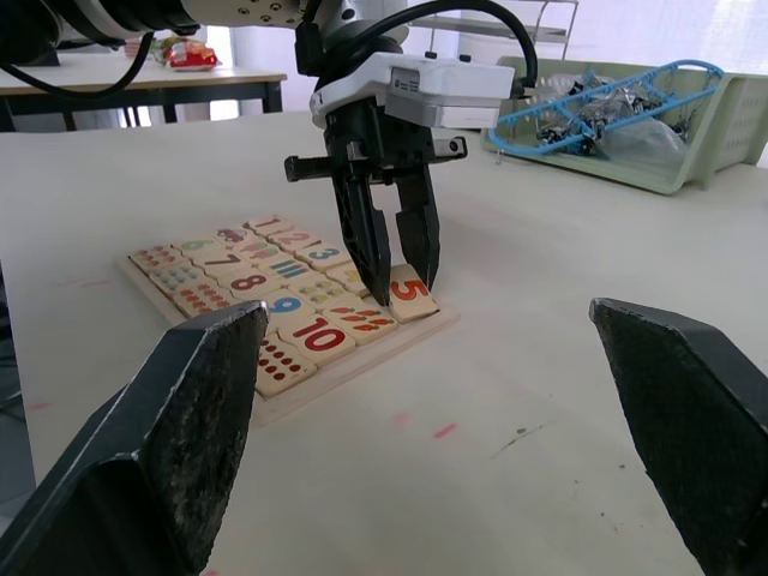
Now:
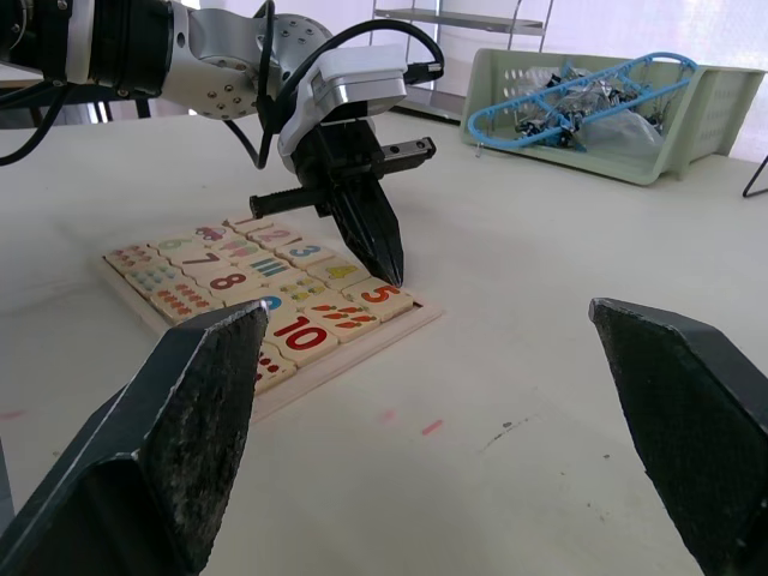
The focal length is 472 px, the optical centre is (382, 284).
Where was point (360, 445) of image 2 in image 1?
[376, 446]
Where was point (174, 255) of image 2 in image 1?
[197, 255]
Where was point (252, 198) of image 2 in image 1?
moved
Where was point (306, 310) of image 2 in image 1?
[325, 312]
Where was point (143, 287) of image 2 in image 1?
[166, 286]
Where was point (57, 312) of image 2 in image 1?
[83, 309]
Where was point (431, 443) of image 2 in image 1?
[446, 446]
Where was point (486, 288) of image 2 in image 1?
[504, 294]
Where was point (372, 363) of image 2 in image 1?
[389, 365]
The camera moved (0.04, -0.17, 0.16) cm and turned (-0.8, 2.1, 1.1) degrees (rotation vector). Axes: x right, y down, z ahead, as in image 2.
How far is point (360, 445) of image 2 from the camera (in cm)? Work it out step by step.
In image 1: (376, 446)
Lens distortion: small
Without the rotation = (376, 446) rotated by (0.8, -2.1, -1.1) degrees = (362, 439)
Disparity in y = 439 − 445 = -6 px, too small to triangulate
Depth by eye ≈ 18.3 cm
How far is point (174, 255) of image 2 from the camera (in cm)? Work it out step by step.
In image 1: (197, 255)
Lens distortion: small
Without the rotation = (197, 255) rotated by (0.8, -2.1, -1.1) degrees = (176, 252)
Disparity in y = 252 − 255 = -3 px, too small to triangulate
Depth by eye ≈ 31.1 cm
